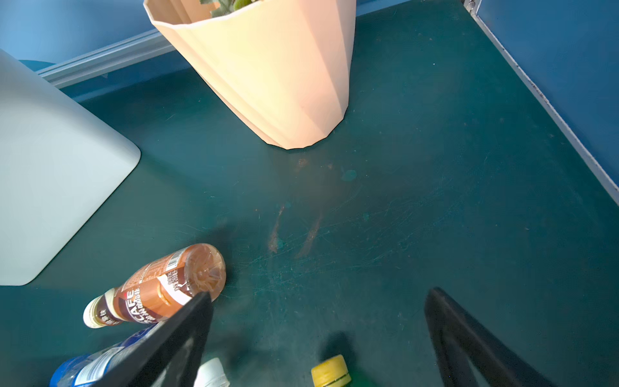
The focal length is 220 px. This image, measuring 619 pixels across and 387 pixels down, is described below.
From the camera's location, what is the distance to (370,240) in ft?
0.774

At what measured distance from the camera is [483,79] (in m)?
0.289

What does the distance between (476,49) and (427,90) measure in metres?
0.099

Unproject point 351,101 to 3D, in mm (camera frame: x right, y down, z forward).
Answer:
(62, -111, 326)

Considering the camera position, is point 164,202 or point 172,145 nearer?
point 164,202

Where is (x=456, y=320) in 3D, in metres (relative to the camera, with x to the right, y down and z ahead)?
(0.050, 0.045, 0.074)

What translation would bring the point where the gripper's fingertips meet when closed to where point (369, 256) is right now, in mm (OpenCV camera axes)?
(63, 25, 135)

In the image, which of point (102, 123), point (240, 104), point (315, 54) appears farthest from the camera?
point (102, 123)

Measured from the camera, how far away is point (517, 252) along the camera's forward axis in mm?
201

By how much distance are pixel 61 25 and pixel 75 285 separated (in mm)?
431

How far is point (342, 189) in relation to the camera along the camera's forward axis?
269 millimetres

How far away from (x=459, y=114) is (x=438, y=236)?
154 mm

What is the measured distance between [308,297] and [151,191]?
29.4 cm

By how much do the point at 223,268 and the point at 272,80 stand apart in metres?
0.191

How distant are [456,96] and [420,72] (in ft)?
0.205

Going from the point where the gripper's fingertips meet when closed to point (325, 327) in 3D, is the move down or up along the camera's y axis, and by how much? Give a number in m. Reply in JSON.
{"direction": "down", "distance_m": 0.083}

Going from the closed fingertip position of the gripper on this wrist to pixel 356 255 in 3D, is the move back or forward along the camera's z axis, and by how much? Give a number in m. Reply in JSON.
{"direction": "forward", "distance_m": 0.138}

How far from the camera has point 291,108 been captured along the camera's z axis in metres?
0.230

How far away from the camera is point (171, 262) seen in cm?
20.8

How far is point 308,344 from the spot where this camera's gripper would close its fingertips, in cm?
15.0

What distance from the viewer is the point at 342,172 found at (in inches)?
10.96

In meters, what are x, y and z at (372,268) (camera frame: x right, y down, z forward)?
(0.064, 0.084, 0.224)

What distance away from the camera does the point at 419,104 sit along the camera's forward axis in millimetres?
295

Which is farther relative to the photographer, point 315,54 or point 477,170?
point 477,170

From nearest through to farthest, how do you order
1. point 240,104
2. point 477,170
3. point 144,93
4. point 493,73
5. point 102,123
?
point 240,104 → point 477,170 → point 493,73 → point 102,123 → point 144,93

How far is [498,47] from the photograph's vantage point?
0.306m

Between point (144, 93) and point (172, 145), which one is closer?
point (172, 145)
